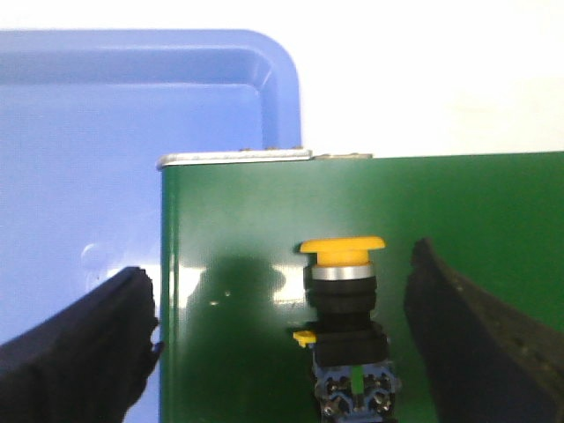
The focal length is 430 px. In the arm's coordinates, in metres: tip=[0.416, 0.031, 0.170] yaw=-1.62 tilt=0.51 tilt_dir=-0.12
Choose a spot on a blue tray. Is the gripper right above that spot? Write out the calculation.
Blue tray: at (97, 103)
Where the gripper would land: (267, 292)
Error right in the picture ≈ -0.111 m
Error up in the picture ≈ 0.112 m
Picture right, in the arm's axes = (cos(yaw), sin(yaw)) = (cos(-1.62), sin(-1.62)) = (-0.049, -0.999)
Picture up, in the arm's axes = (-sin(yaw), cos(yaw)) = (0.999, -0.049)
Move = error right × picture right + error up × picture up = -0.111 × (-0.049, -0.999) + 0.112 × (0.999, -0.049) = (0.117, 0.105) m
New position = tip + move = (0.416, 0.031) + (0.117, 0.105) = (0.533, 0.136) m
Length of the move = √(0.117² + 0.105²) = 0.157 m
Lined up (within 0.02 m)? 0.157 ≥ 0.02, so no
